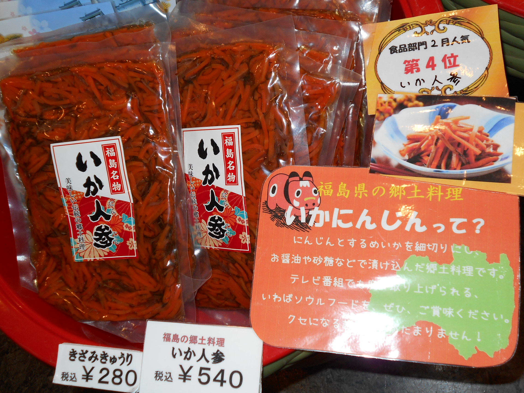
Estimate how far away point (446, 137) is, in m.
0.430
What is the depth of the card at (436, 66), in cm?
44.7
